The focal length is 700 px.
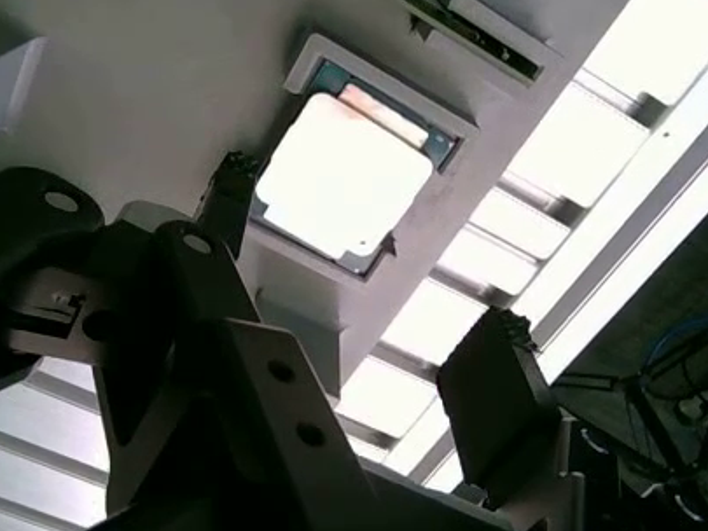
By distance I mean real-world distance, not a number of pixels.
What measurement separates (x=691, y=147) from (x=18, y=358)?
216mm

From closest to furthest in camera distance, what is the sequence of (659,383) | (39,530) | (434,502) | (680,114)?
1. (434,502)
2. (680,114)
3. (39,530)
4. (659,383)

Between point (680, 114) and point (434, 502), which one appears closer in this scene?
point (434, 502)

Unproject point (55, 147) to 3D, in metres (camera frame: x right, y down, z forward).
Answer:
(-0.095, -0.038, 0.218)

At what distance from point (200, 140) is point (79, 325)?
0.129 metres

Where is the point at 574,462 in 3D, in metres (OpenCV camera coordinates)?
(0.034, 0.031, 0.107)

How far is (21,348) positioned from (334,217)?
131 millimetres

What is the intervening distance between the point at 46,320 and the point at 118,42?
0.435 feet

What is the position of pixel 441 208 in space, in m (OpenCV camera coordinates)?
(0.028, -0.018, 0.232)

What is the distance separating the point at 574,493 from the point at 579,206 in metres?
0.164

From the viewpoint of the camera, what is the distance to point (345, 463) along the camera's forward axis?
3.02 inches

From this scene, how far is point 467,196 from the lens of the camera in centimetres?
23.1

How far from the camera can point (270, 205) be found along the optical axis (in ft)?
0.704

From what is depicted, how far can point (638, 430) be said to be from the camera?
127.0cm

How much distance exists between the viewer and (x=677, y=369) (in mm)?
1289

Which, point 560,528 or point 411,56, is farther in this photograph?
point 411,56

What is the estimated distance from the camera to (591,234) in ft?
0.813

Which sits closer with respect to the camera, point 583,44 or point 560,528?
point 560,528

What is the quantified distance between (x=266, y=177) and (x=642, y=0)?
12.1cm

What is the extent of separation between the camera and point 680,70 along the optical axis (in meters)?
0.222

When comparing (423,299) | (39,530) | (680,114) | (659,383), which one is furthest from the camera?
(659,383)

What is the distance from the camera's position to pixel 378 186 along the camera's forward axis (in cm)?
21.1

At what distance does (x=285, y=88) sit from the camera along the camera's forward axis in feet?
0.656
